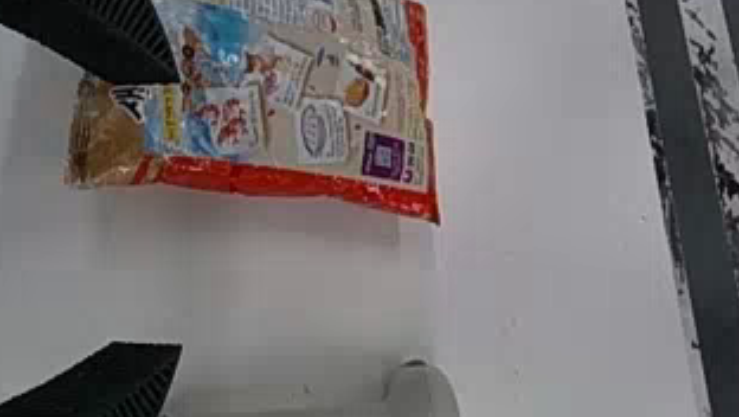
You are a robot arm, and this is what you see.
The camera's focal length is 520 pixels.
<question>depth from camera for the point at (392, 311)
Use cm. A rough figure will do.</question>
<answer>It's about 33 cm away.</answer>
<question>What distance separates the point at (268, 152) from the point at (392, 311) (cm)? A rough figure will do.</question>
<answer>The distance is about 13 cm.</answer>
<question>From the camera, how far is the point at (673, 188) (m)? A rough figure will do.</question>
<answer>1.94 m.</answer>
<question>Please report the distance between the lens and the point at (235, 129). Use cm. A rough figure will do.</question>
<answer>Close to 27 cm.</answer>
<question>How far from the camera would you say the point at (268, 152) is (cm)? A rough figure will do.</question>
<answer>It's about 28 cm away.</answer>
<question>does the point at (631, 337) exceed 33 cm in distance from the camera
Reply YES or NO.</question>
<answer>YES</answer>
